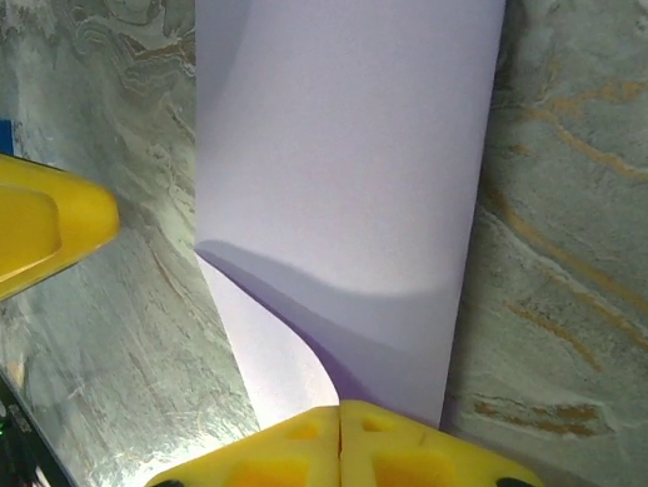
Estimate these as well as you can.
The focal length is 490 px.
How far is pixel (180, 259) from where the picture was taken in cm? 17.2 centimetres
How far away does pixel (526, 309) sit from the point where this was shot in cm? 8.5 centimetres
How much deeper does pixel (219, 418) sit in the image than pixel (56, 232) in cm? 4.8 centimetres
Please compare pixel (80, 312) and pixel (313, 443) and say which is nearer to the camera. pixel (313, 443)
